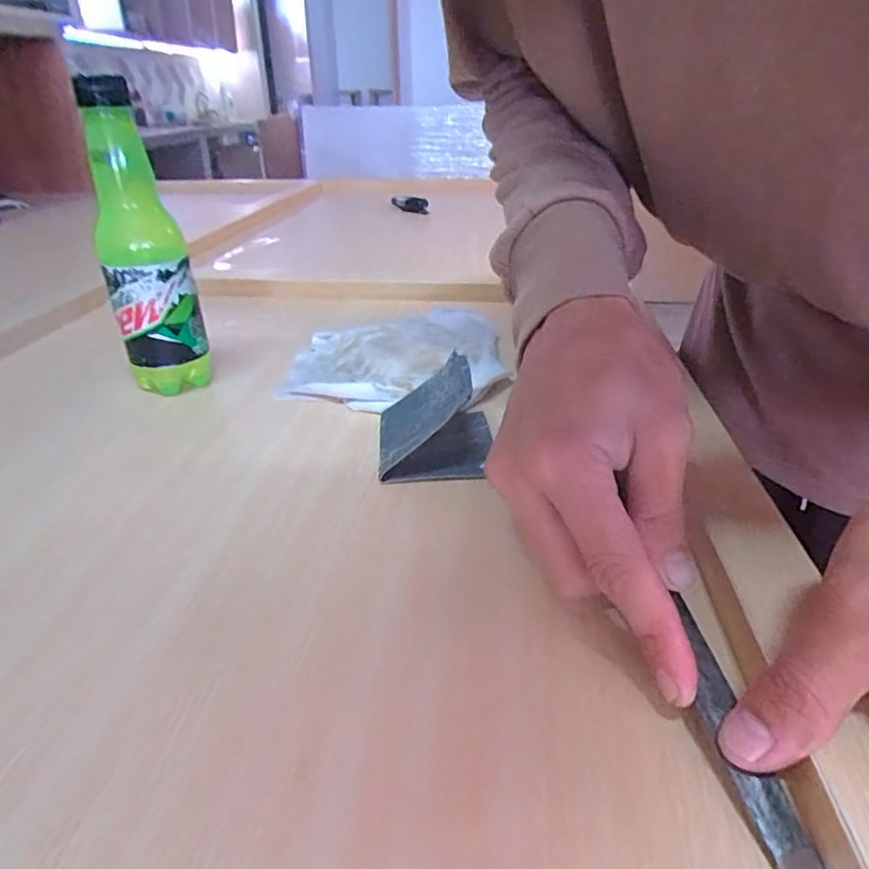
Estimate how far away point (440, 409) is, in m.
0.321
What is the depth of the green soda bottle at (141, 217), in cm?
38.9
